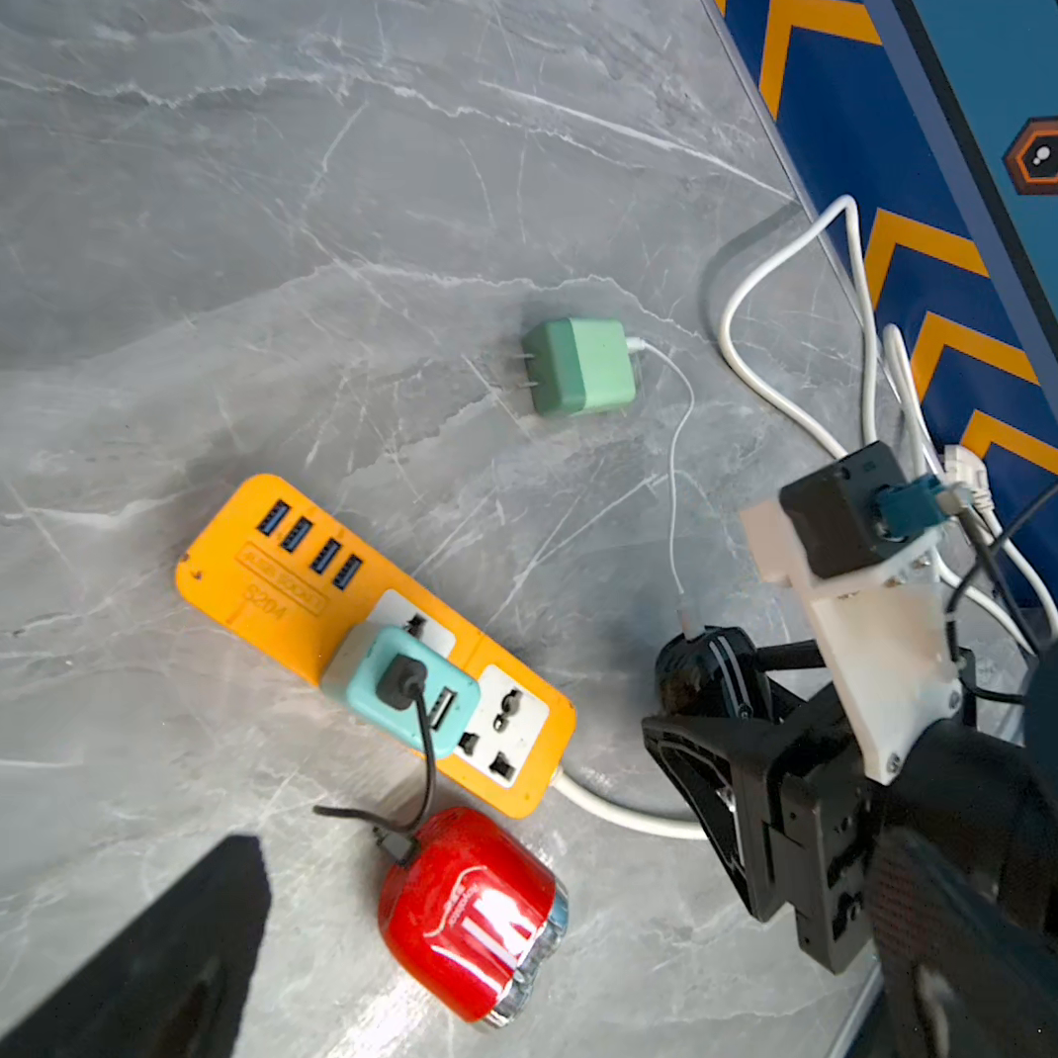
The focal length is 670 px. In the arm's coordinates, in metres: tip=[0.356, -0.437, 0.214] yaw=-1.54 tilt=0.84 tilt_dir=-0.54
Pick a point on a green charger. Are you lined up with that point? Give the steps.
Green charger: pixel (578, 367)
Going straight down, the gripper lands at: (314, 727)
Gap right in the picture ≈ 0.102 m
Gap up in the picture ≈ 0.150 m
Picture right, in the arm's axes = (cos(yaw), sin(yaw)) = (cos(-1.54), sin(-1.54)) = (0.031, -1.000)
Picture up, in the arm's axes = (-sin(yaw), cos(yaw)) = (1.000, 0.031)
Move = gap right · picture right + gap up · picture up = 0.102 · (0.031, -1.000) + 0.150 · (1.000, 0.031) = (0.153, -0.097) m
New position = tip + move = (0.356, -0.437) + (0.153, -0.097) = (0.509, -0.534) m
Distance to move = √(0.153² + (-0.097)²) = 0.181 m
Lined up (within 0.02 m)? 0.181 ≥ 0.02, so no
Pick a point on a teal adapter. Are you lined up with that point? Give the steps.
Teal adapter: pixel (400, 696)
Going straight down, the gripper lands at: (314, 727)
Gap right in the picture ≈ 0.004 m
Gap up in the picture ≈ 0.016 m
Picture right, in the arm's axes = (cos(yaw), sin(yaw)) = (cos(-1.54), sin(-1.54)) = (0.031, -1.000)
Picture up, in the arm's axes = (-sin(yaw), cos(yaw)) = (1.000, 0.031)
Move = gap right · picture right + gap up · picture up = 0.004 · (0.031, -1.000) + 0.016 · (1.000, 0.031) = (0.016, -0.004) m
New position = tip + move = (0.356, -0.437) + (0.016, -0.004) = (0.372, -0.441) m
Distance to move = √(0.016² + (-0.004)²) = 0.016 m
Lined up (within 0.02 m)? 0.016 < 0.02, so yes
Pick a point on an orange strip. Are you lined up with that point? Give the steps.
Orange strip: pixel (282, 569)
Going straight down, the gripper lands at: (314, 727)
Gap right in the picture ≈ -0.020 m
Gap up in the picture ≈ 0.054 m
Picture right, in the arm's axes = (cos(yaw), sin(yaw)) = (cos(-1.54), sin(-1.54)) = (0.031, -1.000)
Picture up, in the arm's axes = (-sin(yaw), cos(yaw)) = (1.000, 0.031)
Move = gap right · picture right + gap up · picture up = -0.020 · (0.031, -1.000) + 0.054 · (1.000, 0.031) = (0.053, 0.022) m
New position = tip + move = (0.356, -0.437) + (0.053, 0.022) = (0.409, -0.415) m
Distance to move = √(0.053² + 0.022²) = 0.057 m
Lined up (within 0.02 m)? 0.057 ≥ 0.02, so no
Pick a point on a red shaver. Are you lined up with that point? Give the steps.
Red shaver: pixel (467, 913)
Going straight down, the gripper lands at: (314, 727)
Gap right in the picture ≈ 0.052 m
Gap up in the picture ≈ -0.062 m
Picture right, in the arm's axes = (cos(yaw), sin(yaw)) = (cos(-1.54), sin(-1.54)) = (0.031, -1.000)
Picture up, in the arm's axes = (-sin(yaw), cos(yaw)) = (1.000, 0.031)
Move = gap right · picture right + gap up · picture up = 0.052 · (0.031, -1.000) + (-0.062) · (1.000, 0.031) = (-0.060, -0.054) m
New position = tip + move = (0.356, -0.437) + (-0.060, -0.054) = (0.296, -0.491) m
Distance to move = √((-0.060)² + (-0.054)²) = 0.081 m
Lined up (within 0.02 m)? 0.081 ≥ 0.02, so no
